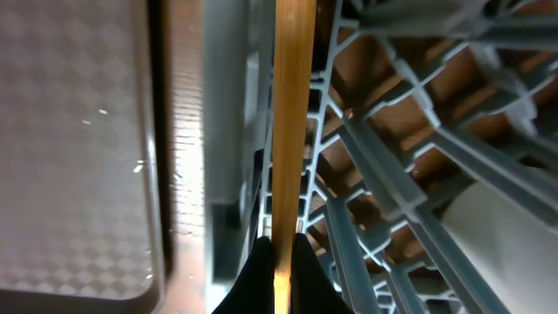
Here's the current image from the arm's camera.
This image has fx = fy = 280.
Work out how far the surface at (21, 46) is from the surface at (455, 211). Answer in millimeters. 258
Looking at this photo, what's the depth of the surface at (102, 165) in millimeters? 183
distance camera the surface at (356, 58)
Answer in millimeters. 156
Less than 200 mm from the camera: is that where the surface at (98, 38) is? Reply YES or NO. YES
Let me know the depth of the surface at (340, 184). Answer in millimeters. 187
